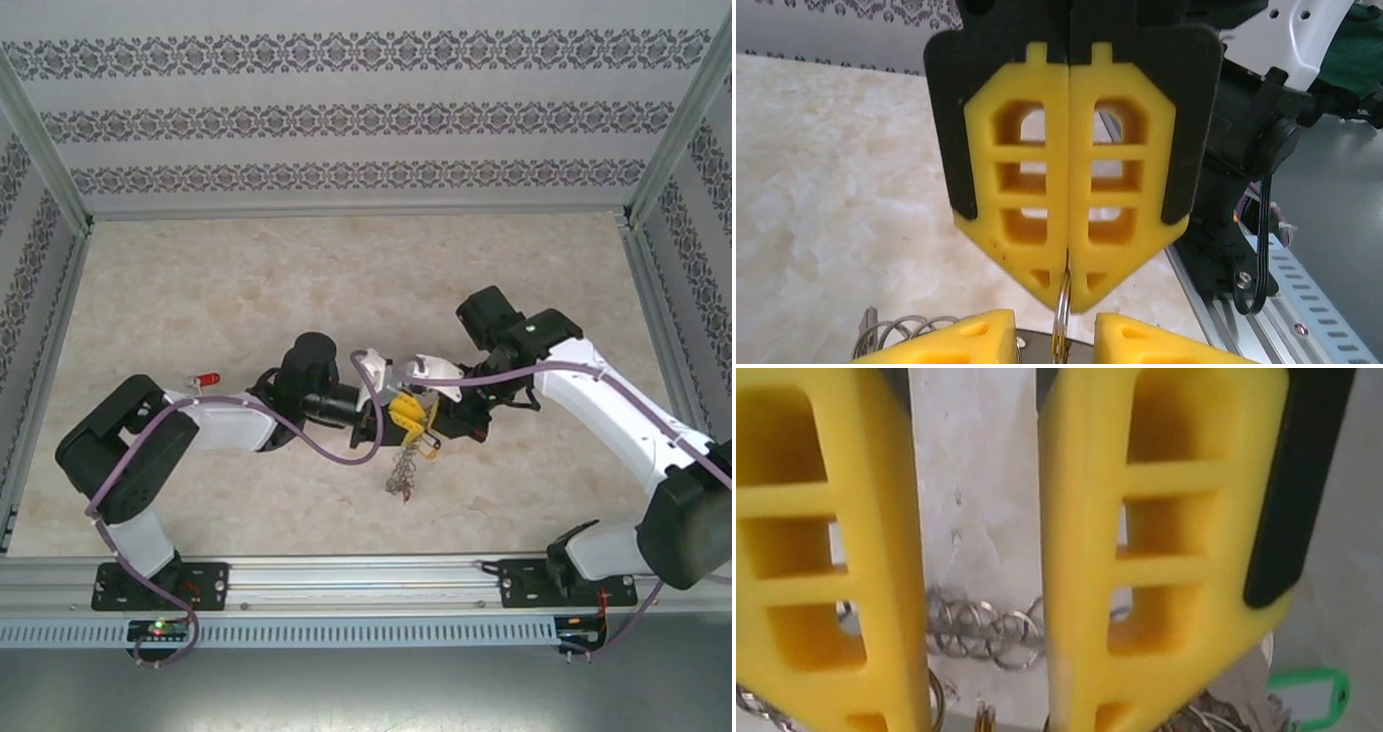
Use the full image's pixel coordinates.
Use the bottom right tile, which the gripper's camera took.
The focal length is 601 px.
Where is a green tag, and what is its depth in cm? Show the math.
Pixel: (1310, 693)
Opposite edges: (1283, 704), (1350, 693)
Size in the image = √((1350 - 1283)² + (704 - 693)²) = 68 px
Actual size ≈ 2.3 cm
Depth = focal length · actual size / size in the image = 601 · 2.3 / 68 = 20.3 cm
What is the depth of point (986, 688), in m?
0.235
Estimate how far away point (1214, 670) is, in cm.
7.2
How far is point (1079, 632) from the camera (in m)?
0.069
